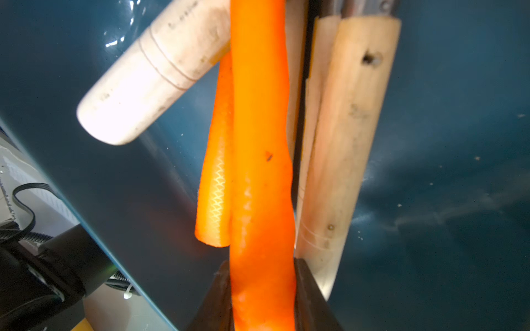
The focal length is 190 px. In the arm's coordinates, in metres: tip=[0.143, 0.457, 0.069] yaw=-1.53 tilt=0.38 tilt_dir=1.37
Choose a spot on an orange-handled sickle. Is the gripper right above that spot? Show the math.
Orange-handled sickle: at (214, 203)
Going straight down, the gripper lands at: (265, 269)
Gap right in the image: about -0.052 m
Gap up in the image: about 0.008 m
Image right, in the arm's axes = (cos(yaw), sin(yaw)) = (cos(-1.53), sin(-1.53)) = (0.041, -0.999)
Image up, in the arm's axes = (-sin(yaw), cos(yaw)) = (0.999, 0.041)
Move = gap right * image right + gap up * image up = -0.052 * (0.041, -0.999) + 0.008 * (0.999, 0.041) = (0.006, 0.052) m
Target = tip + move = (0.143, 0.457) + (0.006, 0.052) = (0.149, 0.509) m
Length of the move = sqrt(0.006^2 + 0.052^2) = 0.052 m
Lined up (within 0.02 m)? 0.052 >= 0.02, so no
